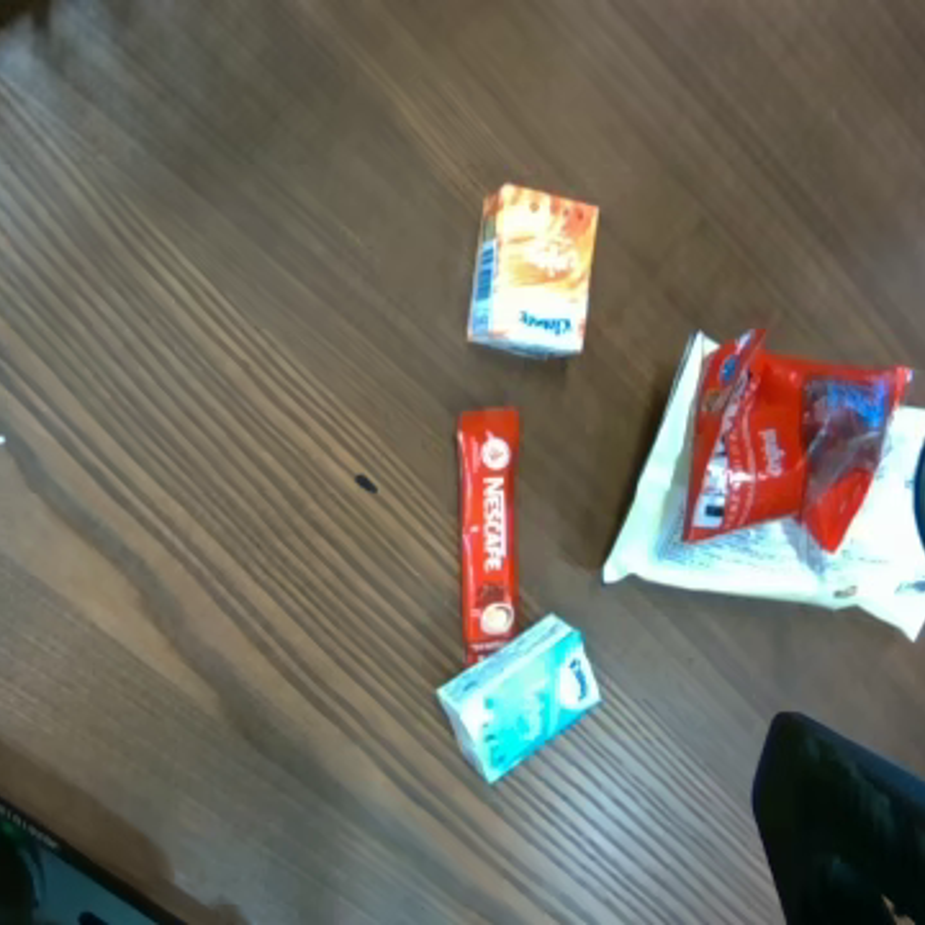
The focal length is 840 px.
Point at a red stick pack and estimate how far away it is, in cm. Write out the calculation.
Pixel: (489, 427)
Edge pixels: (488, 409), (488, 653)
Apparent size = 653 - 409 = 244 px
True size ~ 12.3 cm
Distance from the camera = focal length * true size / apparent size = 840 * 12.3 / 244 = 42.3 cm
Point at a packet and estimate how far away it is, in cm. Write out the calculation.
Pixel: (535, 245)
Edge pixels: (523, 352), (543, 194)
Apparent size = sqrt((543 - 523)**2 + (352 - 194)**2) = 159 px
True size ~ 7.7 cm
Distance from the camera = focal length * true size / apparent size = 840 * 7.7 / 159 = 40.7 cm
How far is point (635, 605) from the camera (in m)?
0.455
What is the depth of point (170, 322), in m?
0.377
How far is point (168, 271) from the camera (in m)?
0.375
